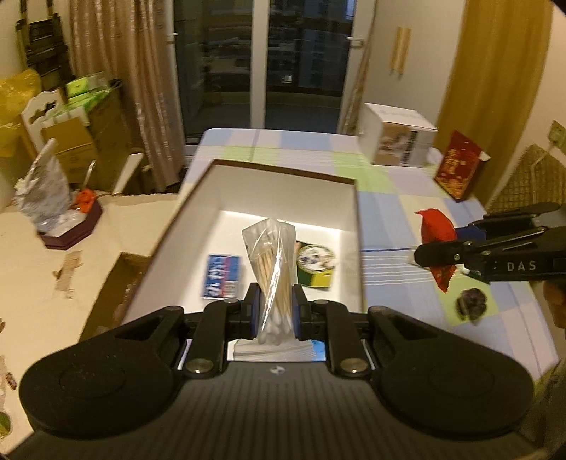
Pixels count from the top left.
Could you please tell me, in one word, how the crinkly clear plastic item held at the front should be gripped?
Gently
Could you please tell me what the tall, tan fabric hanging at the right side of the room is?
A curtain
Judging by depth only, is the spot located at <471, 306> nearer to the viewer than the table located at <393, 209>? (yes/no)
Yes
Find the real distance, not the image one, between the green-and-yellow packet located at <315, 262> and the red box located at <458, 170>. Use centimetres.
47.8 cm
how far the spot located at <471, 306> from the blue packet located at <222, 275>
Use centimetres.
41.9 cm
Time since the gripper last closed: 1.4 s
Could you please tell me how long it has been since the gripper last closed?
1.4 s
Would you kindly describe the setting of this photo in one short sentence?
It is an indoor room with a table, curtains and glass doors.
